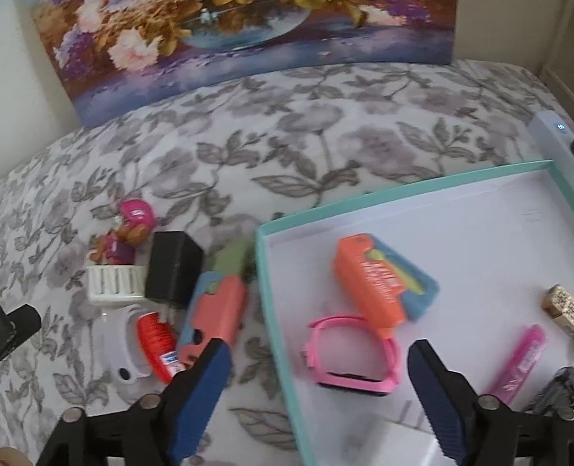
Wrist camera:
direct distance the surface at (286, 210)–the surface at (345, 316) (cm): 10.6
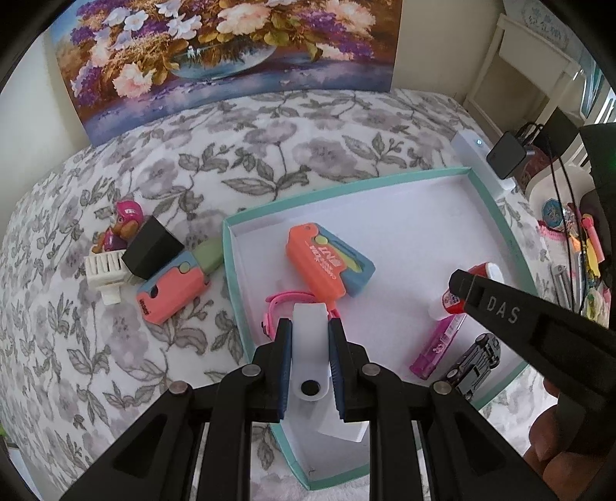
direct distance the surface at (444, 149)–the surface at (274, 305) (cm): 31.9
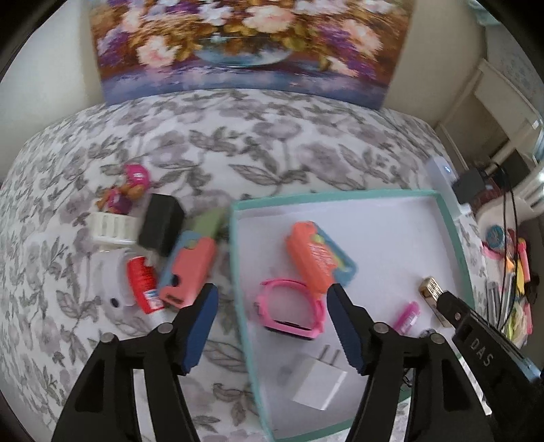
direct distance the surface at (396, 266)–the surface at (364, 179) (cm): 12.3
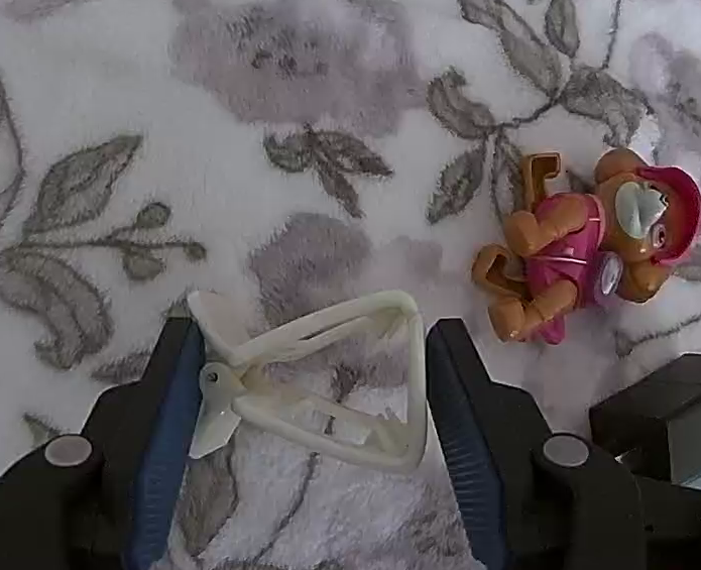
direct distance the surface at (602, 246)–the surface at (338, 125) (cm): 8.8
